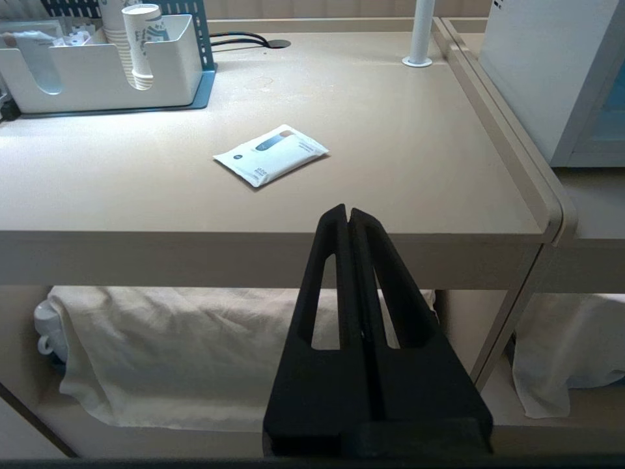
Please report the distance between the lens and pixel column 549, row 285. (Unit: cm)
About 52.0cm.
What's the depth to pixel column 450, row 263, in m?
About 0.485m.
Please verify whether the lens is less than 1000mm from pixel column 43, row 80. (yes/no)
Yes.
